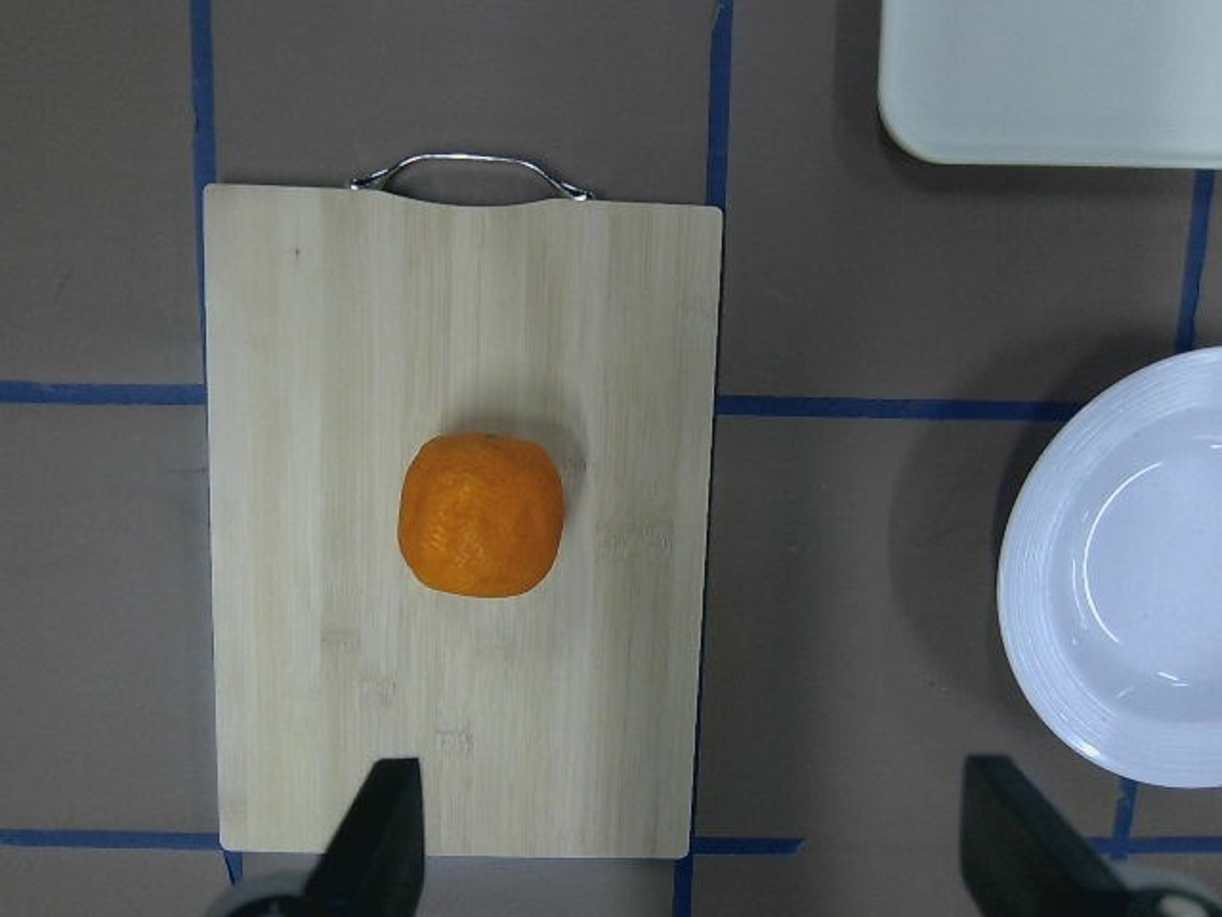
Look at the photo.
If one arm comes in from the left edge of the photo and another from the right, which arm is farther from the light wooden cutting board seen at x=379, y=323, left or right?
right
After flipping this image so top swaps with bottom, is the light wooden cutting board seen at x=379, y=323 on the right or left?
left
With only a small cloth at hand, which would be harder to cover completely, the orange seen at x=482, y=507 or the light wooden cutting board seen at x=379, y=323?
the light wooden cutting board
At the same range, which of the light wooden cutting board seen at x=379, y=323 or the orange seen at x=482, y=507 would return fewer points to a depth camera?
the orange
